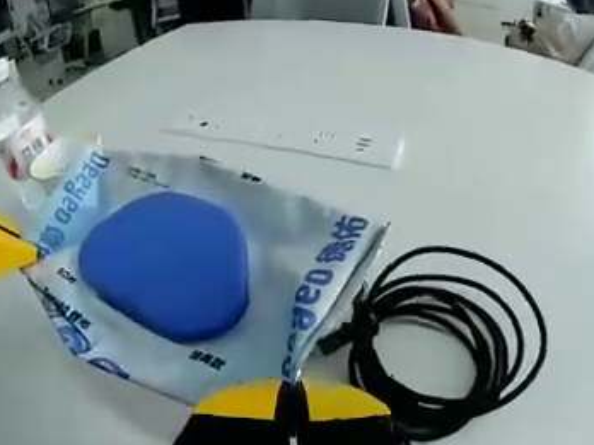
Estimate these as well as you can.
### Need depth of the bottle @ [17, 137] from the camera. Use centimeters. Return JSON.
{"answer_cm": 25.1}

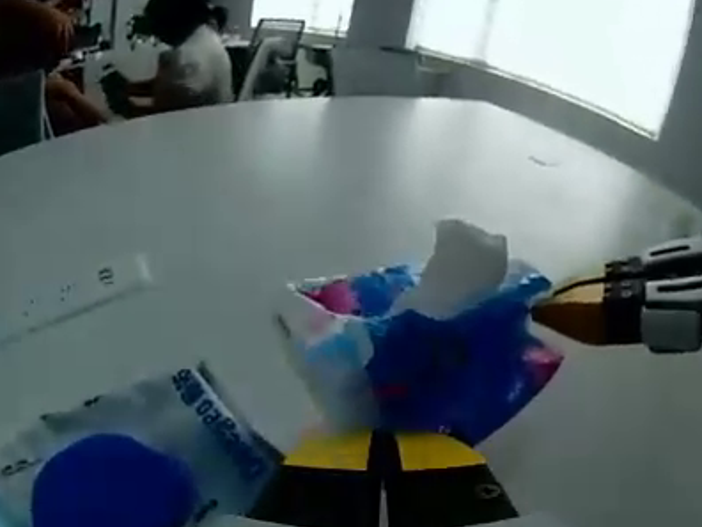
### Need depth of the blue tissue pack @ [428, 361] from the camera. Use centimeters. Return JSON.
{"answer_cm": 12.5}

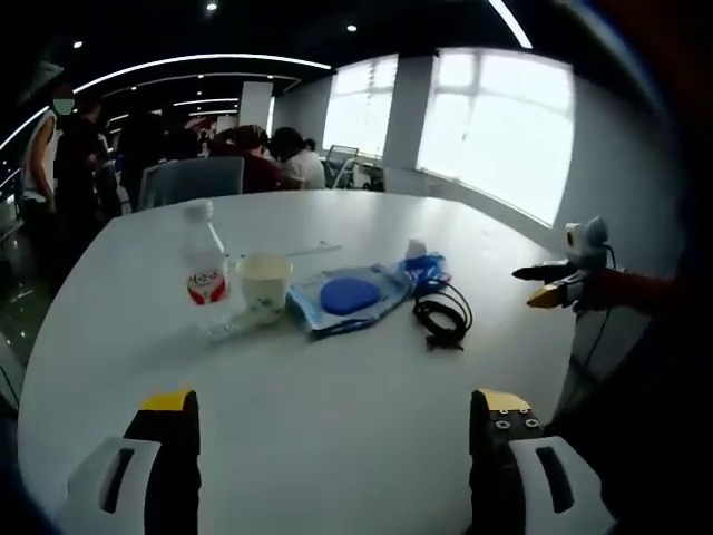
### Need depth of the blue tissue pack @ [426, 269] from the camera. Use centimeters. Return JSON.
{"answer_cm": 46.4}

